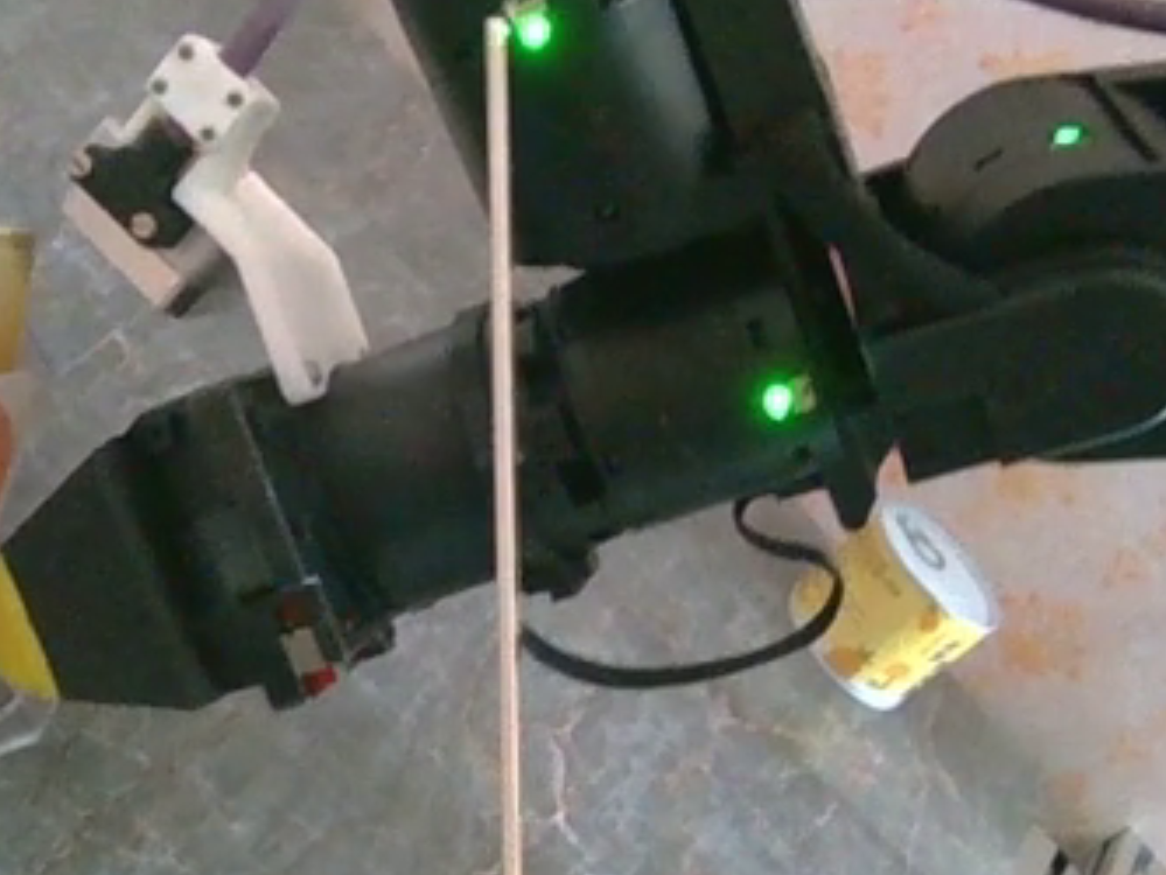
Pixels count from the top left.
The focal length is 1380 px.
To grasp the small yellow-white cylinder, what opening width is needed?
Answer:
86mm
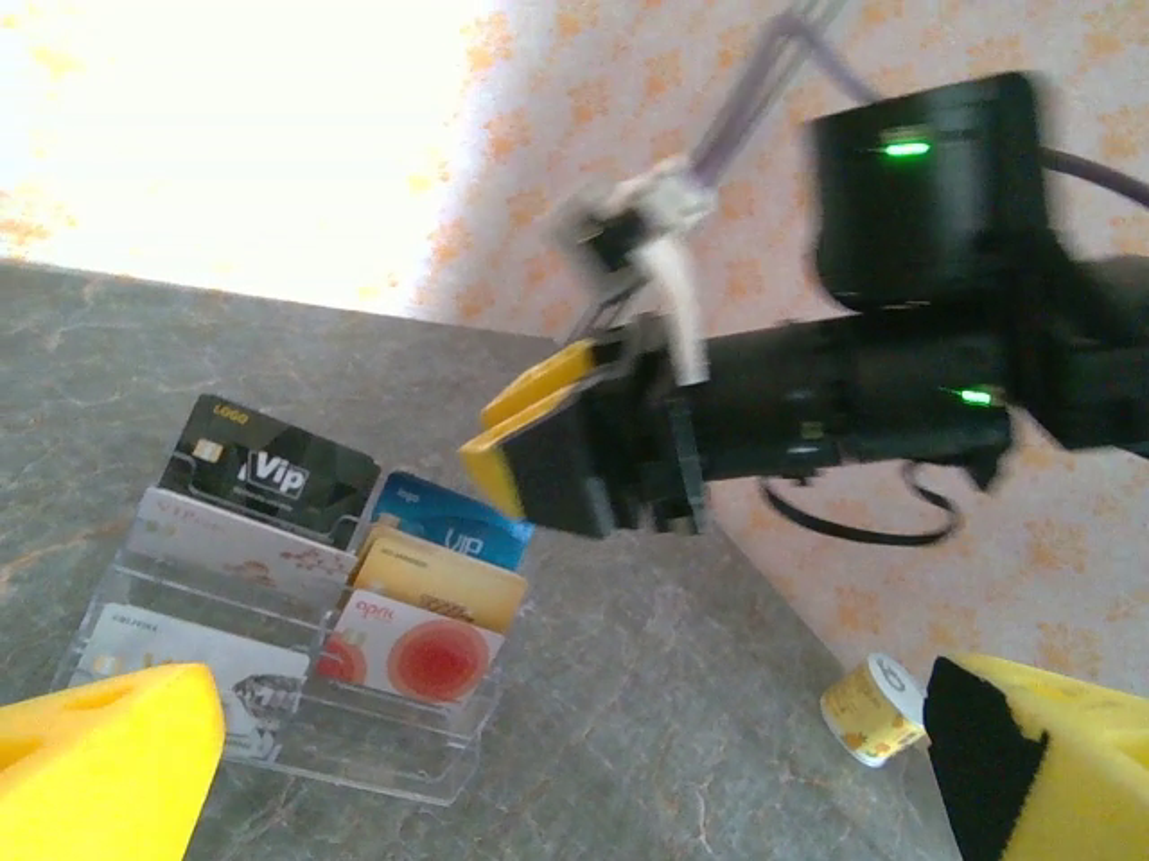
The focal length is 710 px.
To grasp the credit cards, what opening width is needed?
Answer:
33mm
